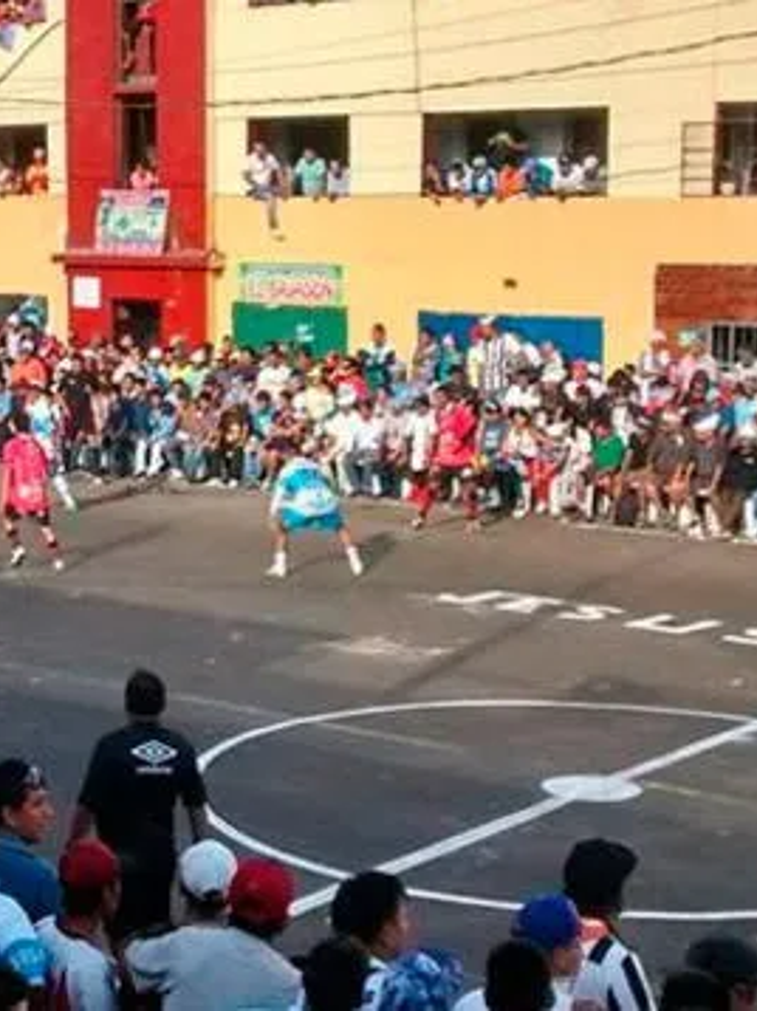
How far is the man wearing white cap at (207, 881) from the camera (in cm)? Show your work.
Opposite edges: (207, 838), (207, 923)
Actual size ≈ 25.6 cm
Size in pixels = 923 - 838 = 85 px
Focal length ≈ 2150 px
Depth = focal length * actual size / size in pixels = 2150 * 25.6 / 85 = 647.5 cm
